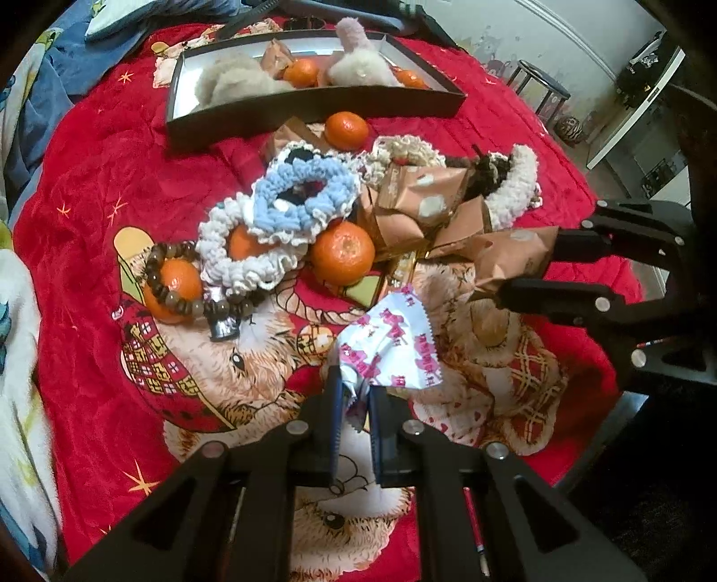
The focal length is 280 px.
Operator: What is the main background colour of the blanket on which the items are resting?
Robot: Red.
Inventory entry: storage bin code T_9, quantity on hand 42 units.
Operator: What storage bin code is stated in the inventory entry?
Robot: The stated storage bin code is T_9.
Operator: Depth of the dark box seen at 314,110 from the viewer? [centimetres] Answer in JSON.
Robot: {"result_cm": 20.3}
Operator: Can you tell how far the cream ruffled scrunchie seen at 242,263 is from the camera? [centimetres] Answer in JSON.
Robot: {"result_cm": 13.3}
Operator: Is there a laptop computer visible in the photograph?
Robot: No, there is not.
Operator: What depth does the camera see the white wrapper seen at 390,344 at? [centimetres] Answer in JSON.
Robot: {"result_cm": 12.4}
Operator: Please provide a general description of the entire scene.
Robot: A patterned blanket decorated with bears holds mandarins, scrunchies, a beaded bracelet and brown paper-wrapped items, with a shallow dark-rimmed box behind them. Black gripper fingers extend into view from the bottom and the right, and a stool stands in the background.
